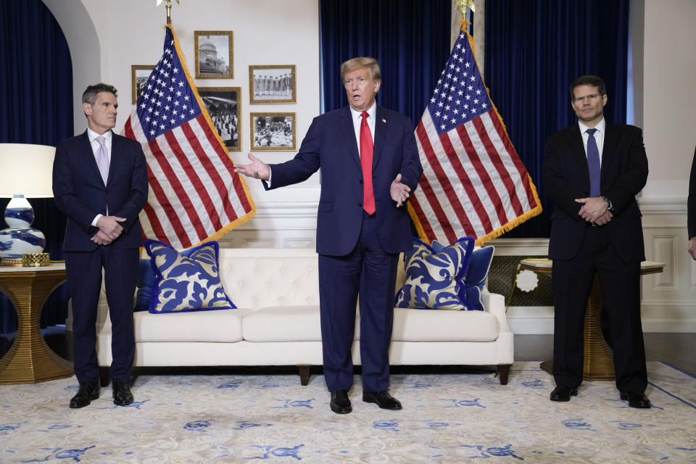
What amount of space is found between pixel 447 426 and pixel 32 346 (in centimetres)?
243

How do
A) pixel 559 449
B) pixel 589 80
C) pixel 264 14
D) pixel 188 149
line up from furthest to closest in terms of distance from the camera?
pixel 264 14 > pixel 188 149 > pixel 589 80 > pixel 559 449

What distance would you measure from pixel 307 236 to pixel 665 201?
302 cm

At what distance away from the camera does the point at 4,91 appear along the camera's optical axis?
16.5ft

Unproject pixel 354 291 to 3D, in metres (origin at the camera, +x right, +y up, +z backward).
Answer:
(0.03, -0.29, -2.87)

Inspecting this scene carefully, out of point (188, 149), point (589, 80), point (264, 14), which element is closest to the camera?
point (589, 80)

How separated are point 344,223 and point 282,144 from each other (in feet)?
7.96

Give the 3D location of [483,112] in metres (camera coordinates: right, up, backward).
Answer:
(0.96, 0.85, -4.20)

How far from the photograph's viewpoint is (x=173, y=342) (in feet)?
10.7

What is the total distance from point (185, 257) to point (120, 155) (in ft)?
2.68

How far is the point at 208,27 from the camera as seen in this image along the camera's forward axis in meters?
4.95

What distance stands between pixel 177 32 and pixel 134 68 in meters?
0.47

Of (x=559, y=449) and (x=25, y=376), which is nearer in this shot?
(x=559, y=449)

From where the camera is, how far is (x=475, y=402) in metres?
2.91

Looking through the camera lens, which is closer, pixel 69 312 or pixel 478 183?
pixel 478 183

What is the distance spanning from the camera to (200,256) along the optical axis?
3627 mm

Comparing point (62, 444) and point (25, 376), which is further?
point (25, 376)

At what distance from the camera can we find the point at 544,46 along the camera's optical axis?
506cm

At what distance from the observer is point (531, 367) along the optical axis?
367cm

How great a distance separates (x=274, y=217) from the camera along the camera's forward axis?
195 inches

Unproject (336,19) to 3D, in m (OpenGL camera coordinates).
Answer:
(-0.10, 1.82, -5.06)

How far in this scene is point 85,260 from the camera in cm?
289

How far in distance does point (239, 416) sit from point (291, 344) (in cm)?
67
